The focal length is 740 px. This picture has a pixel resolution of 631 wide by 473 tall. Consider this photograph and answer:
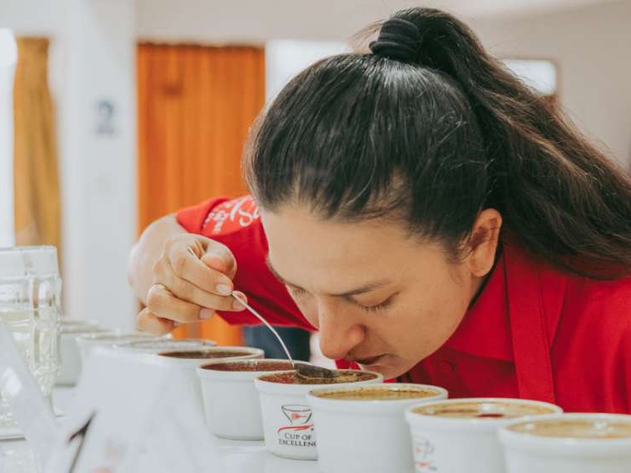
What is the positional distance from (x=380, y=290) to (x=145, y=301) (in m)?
0.50

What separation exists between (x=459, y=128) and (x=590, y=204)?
0.22 meters

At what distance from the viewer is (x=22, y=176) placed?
15.9ft

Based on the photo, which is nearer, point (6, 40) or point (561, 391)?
point (561, 391)

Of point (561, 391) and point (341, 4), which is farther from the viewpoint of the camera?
point (341, 4)

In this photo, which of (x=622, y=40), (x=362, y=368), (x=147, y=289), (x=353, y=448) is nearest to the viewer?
(x=353, y=448)

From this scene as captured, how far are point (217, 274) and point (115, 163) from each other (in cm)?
387

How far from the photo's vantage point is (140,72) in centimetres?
496

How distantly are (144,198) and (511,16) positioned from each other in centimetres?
301

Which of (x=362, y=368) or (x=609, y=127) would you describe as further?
(x=609, y=127)

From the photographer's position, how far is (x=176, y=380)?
0.55m

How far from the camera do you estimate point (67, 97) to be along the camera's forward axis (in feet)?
16.0

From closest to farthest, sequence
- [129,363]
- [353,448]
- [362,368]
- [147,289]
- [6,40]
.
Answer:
[129,363] < [353,448] < [362,368] < [147,289] < [6,40]

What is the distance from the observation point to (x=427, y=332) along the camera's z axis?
905mm

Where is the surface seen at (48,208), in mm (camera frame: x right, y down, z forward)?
(-1769, -188, 4890)

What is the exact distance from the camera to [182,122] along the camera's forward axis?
16.5 ft

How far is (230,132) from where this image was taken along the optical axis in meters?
5.11

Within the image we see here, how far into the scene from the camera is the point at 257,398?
89cm

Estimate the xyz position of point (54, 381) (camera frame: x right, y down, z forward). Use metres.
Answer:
(-0.37, 0.21, 1.06)

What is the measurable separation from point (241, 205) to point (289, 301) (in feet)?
0.69

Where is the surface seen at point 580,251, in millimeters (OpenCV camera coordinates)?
(330, 18, 913)

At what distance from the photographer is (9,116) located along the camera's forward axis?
483cm

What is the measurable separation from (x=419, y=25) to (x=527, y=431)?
23.8 inches
